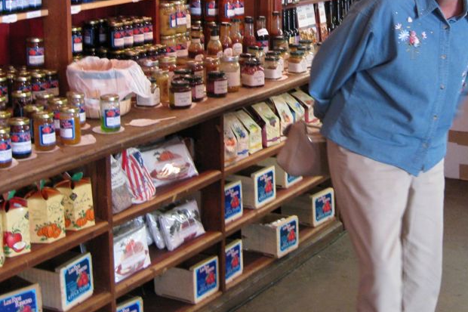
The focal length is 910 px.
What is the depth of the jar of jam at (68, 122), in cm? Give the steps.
Edges: (68, 105), (69, 145)
True size ≈ 14.9 cm
Size in the image = √((69 − 68)² + (145 − 105)²) = 40 px
Depth = focal length × true size ÷ size in the image = 910 × 14.9 ÷ 40 = 339.0 cm
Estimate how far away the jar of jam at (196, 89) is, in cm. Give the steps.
Edges: (194, 72), (199, 102)
True size ≈ 13.7 cm
Size in the image = √((199 − 194)² + (102 − 72)²) = 30 px
Depth = focal length × true size ÷ size in the image = 910 × 13.7 ÷ 30 = 415.6 cm
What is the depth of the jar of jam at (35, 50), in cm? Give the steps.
Edges: (35, 37), (35, 67)
True size ≈ 13.1 cm
Size in the image = 67 − 37 = 30 px
Depth = focal length × true size ÷ size in the image = 910 × 13.1 ÷ 30 = 397.4 cm
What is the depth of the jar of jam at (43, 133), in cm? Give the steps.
Edges: (43, 110), (46, 150)
True size ≈ 14.9 cm
Size in the image = √((46 − 43)² + (150 − 110)²) = 40 px
Depth = focal length × true size ÷ size in the image = 910 × 14.9 ÷ 40 = 339.0 cm
